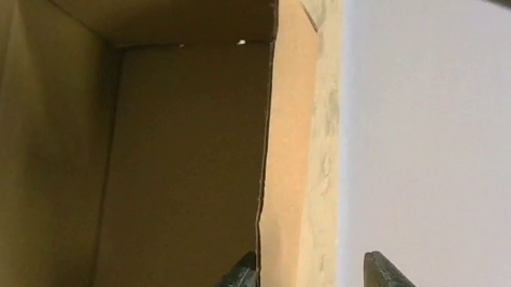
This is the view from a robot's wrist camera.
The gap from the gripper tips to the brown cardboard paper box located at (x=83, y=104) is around 13cm.
